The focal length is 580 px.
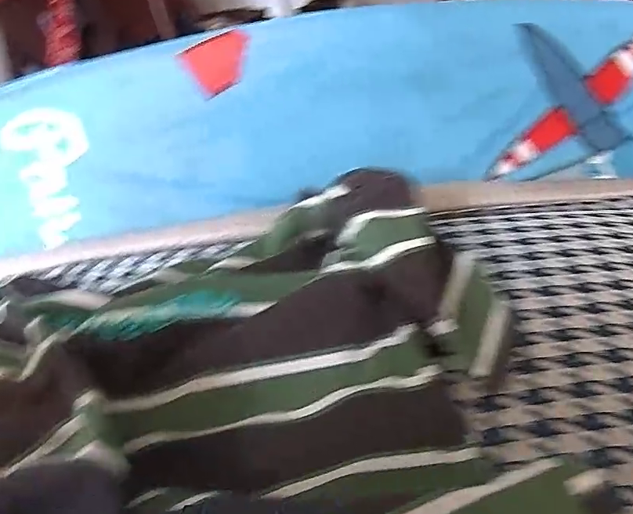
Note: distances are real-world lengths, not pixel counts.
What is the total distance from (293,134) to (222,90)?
0.073 meters

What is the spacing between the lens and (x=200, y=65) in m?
0.496

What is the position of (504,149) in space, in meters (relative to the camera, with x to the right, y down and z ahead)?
(0.164, -0.099, 0.487)

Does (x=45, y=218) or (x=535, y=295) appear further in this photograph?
(x=45, y=218)

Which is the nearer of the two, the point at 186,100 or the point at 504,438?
the point at 504,438

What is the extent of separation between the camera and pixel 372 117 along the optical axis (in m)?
0.492

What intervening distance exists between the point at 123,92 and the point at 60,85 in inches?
2.63

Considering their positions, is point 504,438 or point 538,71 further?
point 538,71

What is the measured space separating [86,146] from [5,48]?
1613 mm

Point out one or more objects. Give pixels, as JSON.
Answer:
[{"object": "shirt", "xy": [269, 381]}]

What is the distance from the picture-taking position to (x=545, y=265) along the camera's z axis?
407 mm

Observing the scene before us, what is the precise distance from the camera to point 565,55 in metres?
0.468

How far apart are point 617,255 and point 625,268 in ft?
0.062

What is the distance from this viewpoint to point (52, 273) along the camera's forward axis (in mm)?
525

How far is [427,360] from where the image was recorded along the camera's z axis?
0.323 m

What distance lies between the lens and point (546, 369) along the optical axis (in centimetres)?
31.3

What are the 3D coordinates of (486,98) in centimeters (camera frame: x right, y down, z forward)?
(14.7, -14.1, 48.1)

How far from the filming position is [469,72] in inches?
18.84
